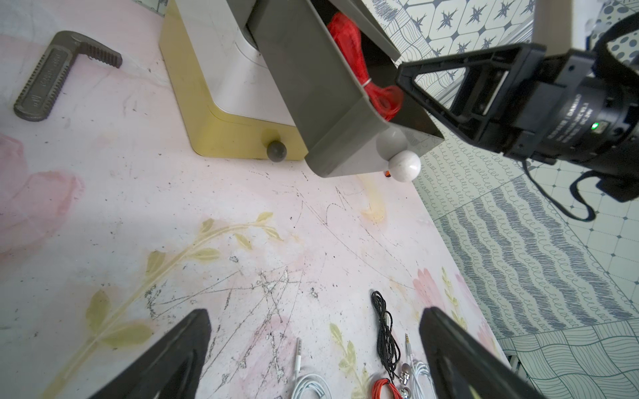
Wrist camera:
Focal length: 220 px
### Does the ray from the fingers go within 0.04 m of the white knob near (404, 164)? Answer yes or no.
no

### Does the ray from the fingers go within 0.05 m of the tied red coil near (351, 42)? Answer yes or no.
no

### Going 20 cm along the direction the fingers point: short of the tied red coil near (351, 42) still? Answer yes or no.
no

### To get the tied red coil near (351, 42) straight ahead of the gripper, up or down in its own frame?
up

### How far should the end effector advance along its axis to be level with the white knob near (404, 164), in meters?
0.129 m

